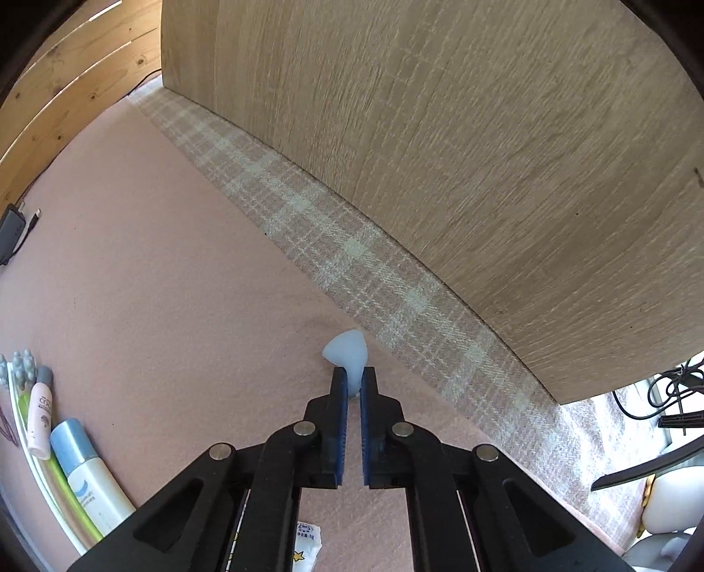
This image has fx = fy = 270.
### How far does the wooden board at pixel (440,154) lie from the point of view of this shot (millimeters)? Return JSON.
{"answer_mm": 108}

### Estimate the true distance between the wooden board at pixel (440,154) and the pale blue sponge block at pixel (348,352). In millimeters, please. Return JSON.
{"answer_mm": 101}

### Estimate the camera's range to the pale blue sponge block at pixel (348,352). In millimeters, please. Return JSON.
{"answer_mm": 124}

